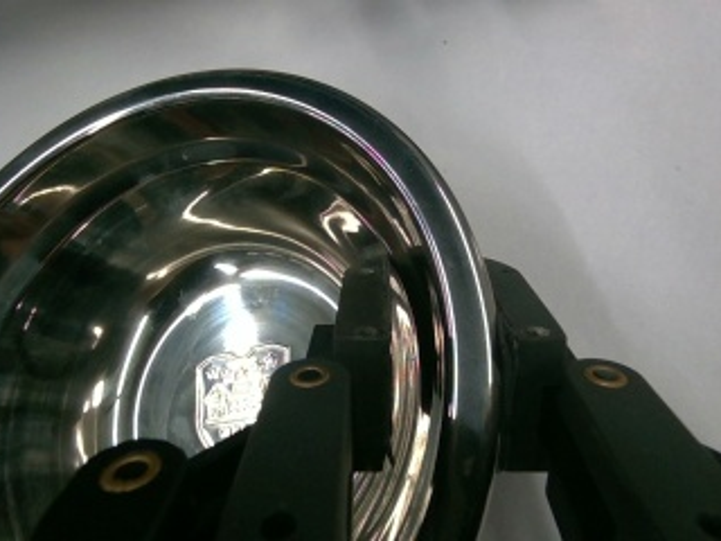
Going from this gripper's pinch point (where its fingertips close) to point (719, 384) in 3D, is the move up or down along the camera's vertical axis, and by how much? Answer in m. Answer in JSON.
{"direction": "down", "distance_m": 0.018}

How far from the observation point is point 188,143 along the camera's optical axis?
4.19 inches

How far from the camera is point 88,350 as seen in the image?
0.13m

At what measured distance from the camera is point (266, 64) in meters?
0.18

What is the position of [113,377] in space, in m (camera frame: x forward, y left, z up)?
(0.132, 0.064, -0.028)

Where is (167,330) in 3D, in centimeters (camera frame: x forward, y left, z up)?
(13.5, 5.2, -1.6)

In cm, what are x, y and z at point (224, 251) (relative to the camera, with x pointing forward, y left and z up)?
(13.2, 3.6, 0.5)

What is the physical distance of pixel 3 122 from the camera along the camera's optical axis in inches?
8.60

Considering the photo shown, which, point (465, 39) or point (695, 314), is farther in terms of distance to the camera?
point (465, 39)

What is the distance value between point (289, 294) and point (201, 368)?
0.096 ft

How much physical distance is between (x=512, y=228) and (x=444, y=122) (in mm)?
41

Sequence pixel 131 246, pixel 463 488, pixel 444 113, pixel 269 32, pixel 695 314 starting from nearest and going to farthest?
pixel 463 488 → pixel 695 314 → pixel 131 246 → pixel 444 113 → pixel 269 32

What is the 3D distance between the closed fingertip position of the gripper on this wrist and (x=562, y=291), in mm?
35

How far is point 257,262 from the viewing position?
0.429 ft

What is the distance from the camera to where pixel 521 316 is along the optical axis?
0.07 metres

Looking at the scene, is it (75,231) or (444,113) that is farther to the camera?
(444,113)

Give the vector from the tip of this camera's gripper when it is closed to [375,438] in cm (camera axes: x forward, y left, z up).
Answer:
(-4.1, 1.3, -1.8)

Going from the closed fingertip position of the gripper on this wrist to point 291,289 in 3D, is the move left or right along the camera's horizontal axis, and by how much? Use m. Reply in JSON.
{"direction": "left", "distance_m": 0.033}

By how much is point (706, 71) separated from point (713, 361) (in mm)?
79

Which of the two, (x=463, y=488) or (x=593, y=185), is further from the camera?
(x=593, y=185)

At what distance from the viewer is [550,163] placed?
5.18 inches

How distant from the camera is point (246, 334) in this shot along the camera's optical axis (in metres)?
0.13

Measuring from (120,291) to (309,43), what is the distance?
0.355 feet

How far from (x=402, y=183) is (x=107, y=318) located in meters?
0.09

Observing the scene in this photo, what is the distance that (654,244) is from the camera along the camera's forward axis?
115mm

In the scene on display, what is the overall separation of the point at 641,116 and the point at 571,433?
0.344 feet

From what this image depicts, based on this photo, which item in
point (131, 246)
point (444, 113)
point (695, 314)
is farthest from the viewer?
point (444, 113)
